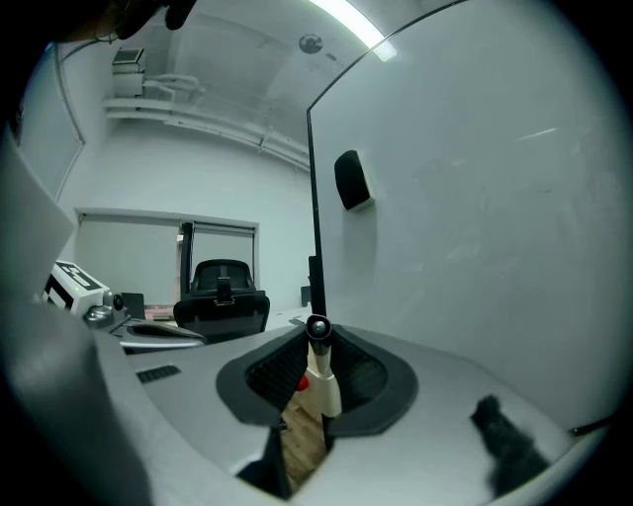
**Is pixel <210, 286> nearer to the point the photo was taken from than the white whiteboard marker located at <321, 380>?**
No.

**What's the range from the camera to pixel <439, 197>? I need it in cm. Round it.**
Around 16 centimeters.

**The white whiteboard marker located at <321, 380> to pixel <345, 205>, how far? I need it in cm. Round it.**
Around 28 centimeters.

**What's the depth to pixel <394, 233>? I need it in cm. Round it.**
Around 21 centimeters.

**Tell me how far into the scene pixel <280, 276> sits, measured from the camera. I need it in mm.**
Around 1829 millimeters.

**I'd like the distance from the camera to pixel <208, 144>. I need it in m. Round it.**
Around 1.37 meters.

